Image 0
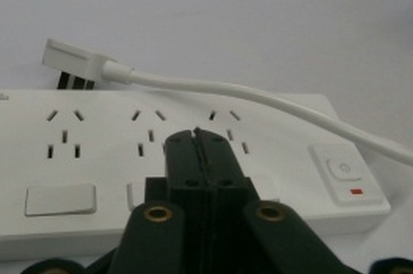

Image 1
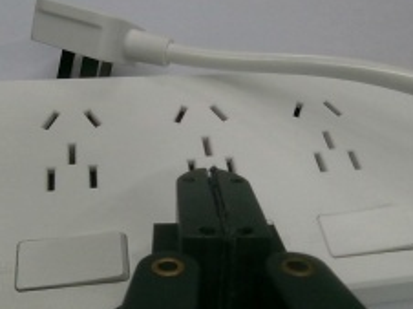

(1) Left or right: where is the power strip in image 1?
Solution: Right
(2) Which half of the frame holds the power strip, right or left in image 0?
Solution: Left
